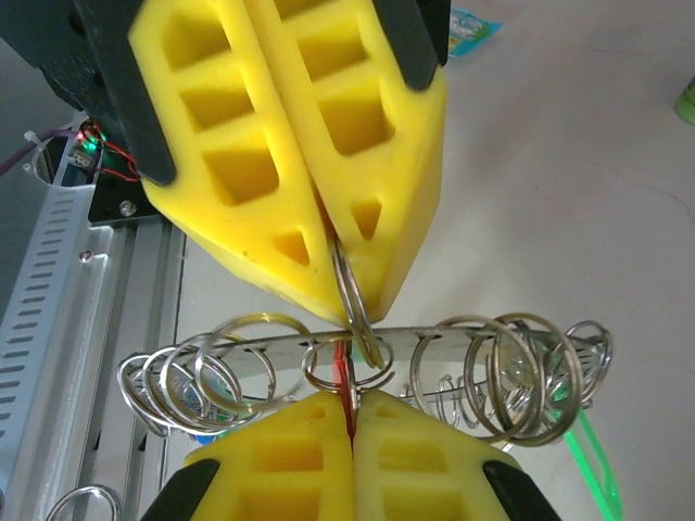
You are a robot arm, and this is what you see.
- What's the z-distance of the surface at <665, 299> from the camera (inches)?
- 11.9 in.
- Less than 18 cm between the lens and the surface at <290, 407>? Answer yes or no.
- Yes.
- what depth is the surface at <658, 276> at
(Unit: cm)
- 31.2 cm.
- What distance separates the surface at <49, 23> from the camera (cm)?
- 8.8 cm.
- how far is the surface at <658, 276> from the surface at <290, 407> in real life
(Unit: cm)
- 33.5 cm.
